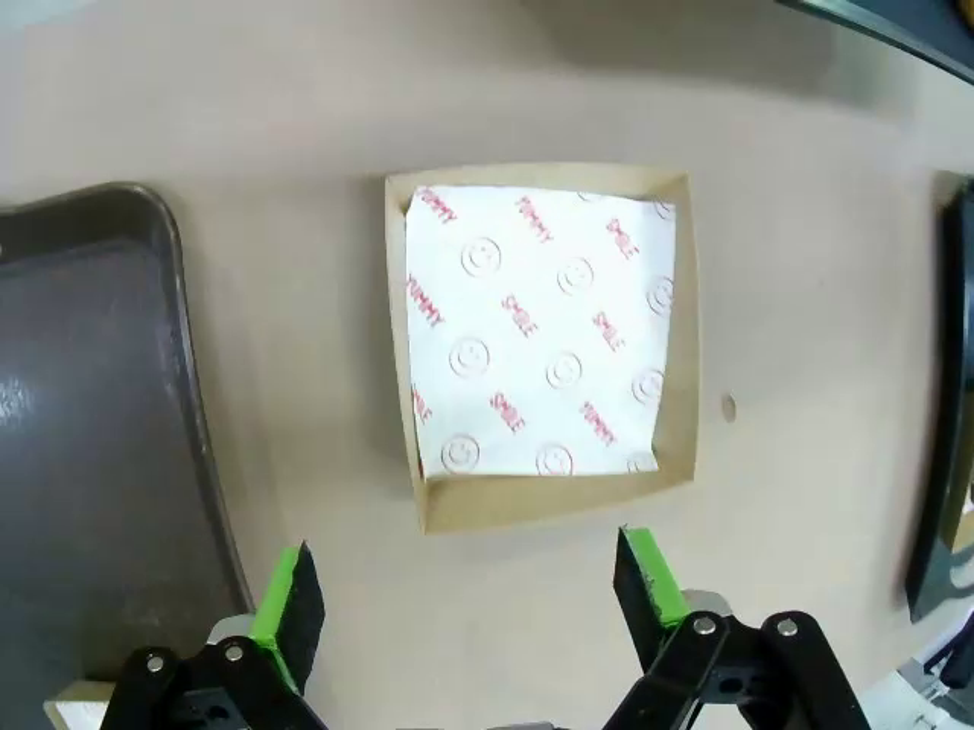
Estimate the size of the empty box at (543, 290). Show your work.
True size ≈ 14.9 cm
Edges: (533, 164), (563, 514)
Size in the image = √((563 − 533)² + (514 − 164)²) = 351 px
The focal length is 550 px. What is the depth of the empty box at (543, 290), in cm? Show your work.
Distance from the camera = focal length × true size ÷ size in the image = 550 × 14.9 ÷ 351 = 23.3 cm
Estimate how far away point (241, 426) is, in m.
0.228
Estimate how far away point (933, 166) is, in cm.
30.8
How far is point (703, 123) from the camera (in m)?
0.255
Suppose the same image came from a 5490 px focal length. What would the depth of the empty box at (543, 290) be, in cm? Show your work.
Distance from the camera = focal length × true size ÷ size in the image = 5490 × 14.9 ÷ 351 = 233.1 cm
